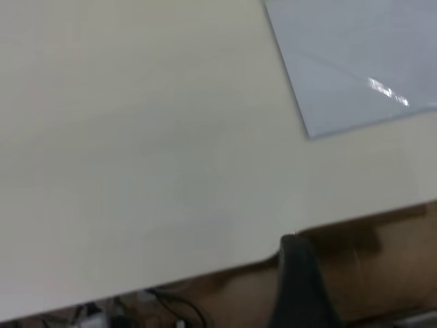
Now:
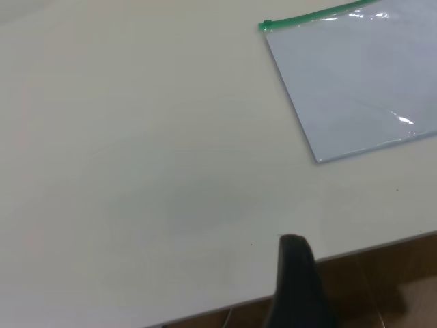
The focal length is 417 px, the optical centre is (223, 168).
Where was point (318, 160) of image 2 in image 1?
[310, 135]
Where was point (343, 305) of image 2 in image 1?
[322, 244]
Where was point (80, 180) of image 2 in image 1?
[79, 148]
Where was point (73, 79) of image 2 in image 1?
[65, 40]
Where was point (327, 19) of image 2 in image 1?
out of view
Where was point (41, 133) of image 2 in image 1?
[36, 98]
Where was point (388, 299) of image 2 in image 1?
[364, 239]
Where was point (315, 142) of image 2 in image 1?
[308, 116]
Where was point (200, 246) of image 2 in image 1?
[196, 216]
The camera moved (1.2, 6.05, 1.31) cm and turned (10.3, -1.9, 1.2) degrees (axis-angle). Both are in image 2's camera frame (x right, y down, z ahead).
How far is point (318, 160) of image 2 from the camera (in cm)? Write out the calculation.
Match in image 1: (310, 135)
Lens distortion: small
Without the rotation = (310, 135) rotated by (-10.3, 1.9, -1.2) degrees = (325, 208)
Shift in y = 208 - 160 = 48 px
Pixels from centre = 208 - 168 = 40 px
Depth = (focal length × move down - pixels from centre × move ahead) / shift = (417 × 6.05 - 40 × 1.31) / 48 = (2522.85 - 52.4) / 48 = 2470.45 / 48 = 51.5 cm
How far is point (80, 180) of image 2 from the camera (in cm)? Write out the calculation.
Match in image 1: (79, 148)
Lens distortion: small
Without the rotation = (79, 148) rotated by (-10.3, 1.9, -1.2) degrees = (94, 226)
Shift in y = 226 - 180 = 46 px
Pixels from centre = 226 - 168 = 58 px
Depth = (focal length × move down - pixels from centre × move ahead) / shift = (417 × 6.05 - 58 × 1.31) / 46 = (2522.85 - 75.98) / 46 = 2446.87 / 46 = 53.2 cm
